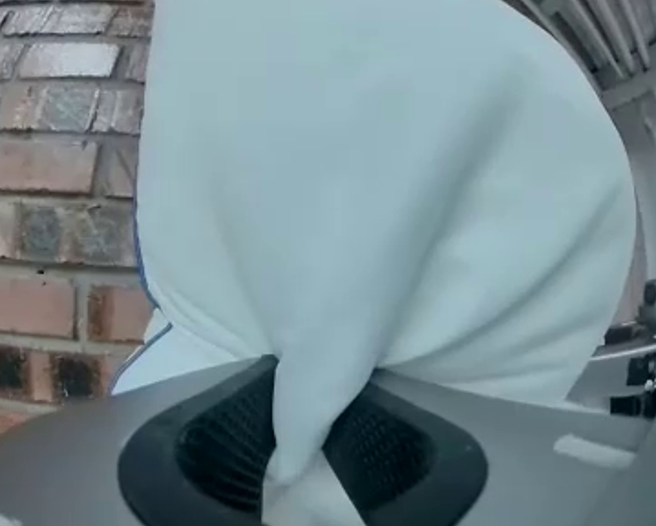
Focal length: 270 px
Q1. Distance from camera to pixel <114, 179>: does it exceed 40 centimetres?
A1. no

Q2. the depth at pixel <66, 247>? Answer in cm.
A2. 16.9 centimetres

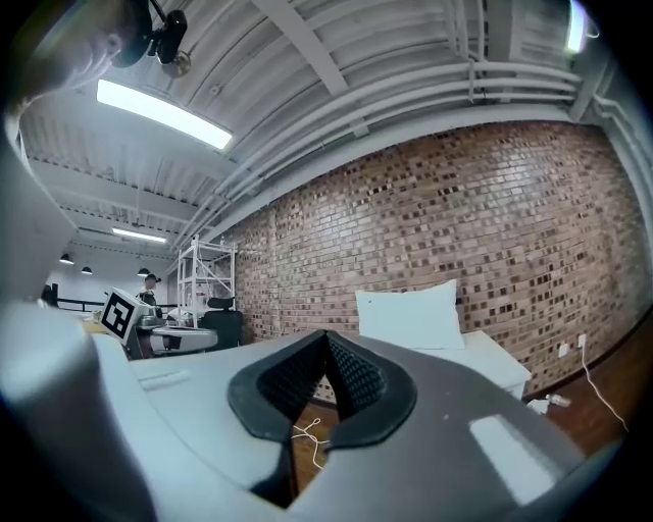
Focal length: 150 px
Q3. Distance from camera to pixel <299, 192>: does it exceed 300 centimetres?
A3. no

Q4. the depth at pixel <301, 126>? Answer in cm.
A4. 111.6 centimetres

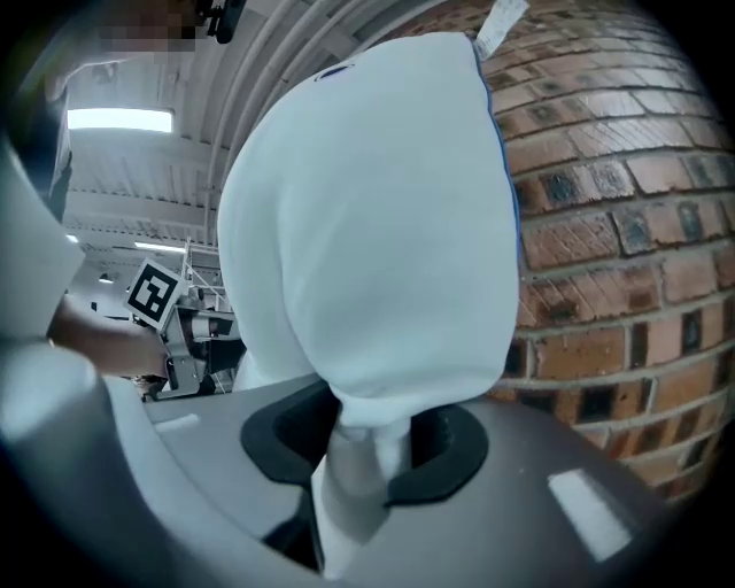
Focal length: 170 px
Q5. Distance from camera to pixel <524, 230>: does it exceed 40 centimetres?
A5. no

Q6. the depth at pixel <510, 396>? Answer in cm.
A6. 15.2 centimetres

